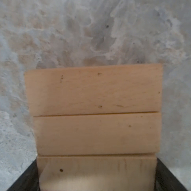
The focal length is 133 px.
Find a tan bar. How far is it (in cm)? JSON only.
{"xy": [97, 175], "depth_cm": 8.1}
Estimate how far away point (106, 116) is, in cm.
7.5
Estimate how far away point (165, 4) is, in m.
0.077
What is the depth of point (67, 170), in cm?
8.1
